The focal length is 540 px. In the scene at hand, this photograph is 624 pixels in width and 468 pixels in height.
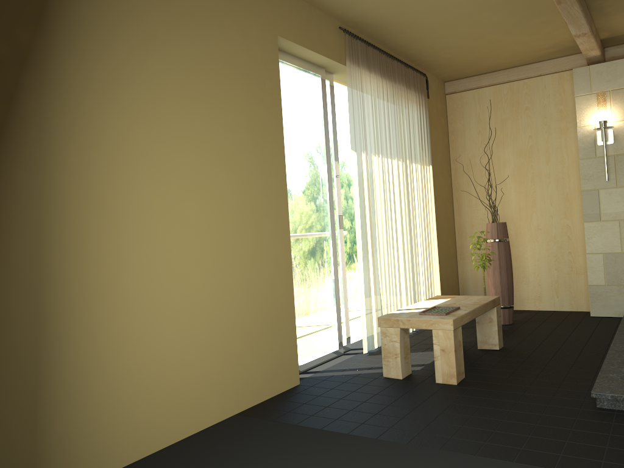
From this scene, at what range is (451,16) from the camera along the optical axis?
172 inches

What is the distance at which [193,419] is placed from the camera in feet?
9.08

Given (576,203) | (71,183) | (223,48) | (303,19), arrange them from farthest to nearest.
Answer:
(576,203)
(303,19)
(223,48)
(71,183)

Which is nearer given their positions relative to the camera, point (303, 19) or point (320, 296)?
point (303, 19)

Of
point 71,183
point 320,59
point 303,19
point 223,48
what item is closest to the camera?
point 71,183

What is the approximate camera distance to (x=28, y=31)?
7.11ft

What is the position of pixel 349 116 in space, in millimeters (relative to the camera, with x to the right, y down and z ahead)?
(297, -869, 4282)

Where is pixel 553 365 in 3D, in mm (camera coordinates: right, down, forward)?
(1612, 933, 3614)

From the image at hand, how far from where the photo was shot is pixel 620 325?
14.3 ft

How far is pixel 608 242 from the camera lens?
5.16 metres

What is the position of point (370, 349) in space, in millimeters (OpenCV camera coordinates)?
(473, 995, 4347)

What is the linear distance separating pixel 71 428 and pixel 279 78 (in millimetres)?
2389

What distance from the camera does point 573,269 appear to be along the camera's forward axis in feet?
18.5

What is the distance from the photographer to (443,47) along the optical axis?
512 centimetres

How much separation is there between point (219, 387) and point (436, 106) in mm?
4270

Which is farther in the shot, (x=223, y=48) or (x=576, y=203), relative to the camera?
(x=576, y=203)

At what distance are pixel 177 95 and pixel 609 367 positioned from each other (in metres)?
2.91

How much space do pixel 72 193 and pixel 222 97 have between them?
44.5 inches

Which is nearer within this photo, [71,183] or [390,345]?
[71,183]

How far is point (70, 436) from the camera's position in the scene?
221cm

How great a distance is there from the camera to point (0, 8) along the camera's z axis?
2.08 metres

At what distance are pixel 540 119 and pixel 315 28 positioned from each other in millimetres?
3006

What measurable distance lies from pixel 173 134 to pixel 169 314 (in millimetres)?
909
